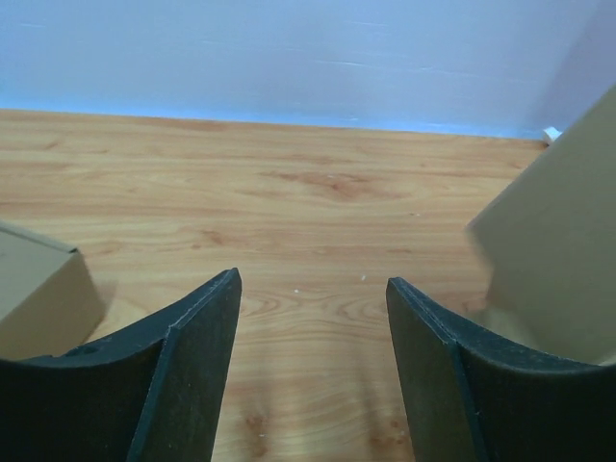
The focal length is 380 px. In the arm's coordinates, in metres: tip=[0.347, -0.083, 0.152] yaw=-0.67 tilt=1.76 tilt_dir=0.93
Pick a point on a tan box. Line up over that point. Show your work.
Tan box: at (52, 308)
Going straight down, the gripper lands at: (283, 432)
Gap right in the picture ≈ -0.151 m
Gap up in the picture ≈ 0.042 m
Picture right, in the arm's axes = (cos(yaw), sin(yaw)) = (cos(-0.67), sin(-0.67)) = (0.784, -0.621)
Picture up, in the arm's axes = (-sin(yaw), cos(yaw)) = (0.621, 0.784)
Move = gap right × picture right + gap up × picture up = -0.151 × (0.784, -0.621) + 0.042 × (0.621, 0.784) = (-0.092, 0.127) m
New position = tip + move = (0.347, -0.083) + (-0.092, 0.127) = (0.255, 0.044) m
Length of the move = √((-0.092)² + 0.127²) = 0.157 m
Lined up before moving (within 0.02 m)? 0.157 ≥ 0.02, so no
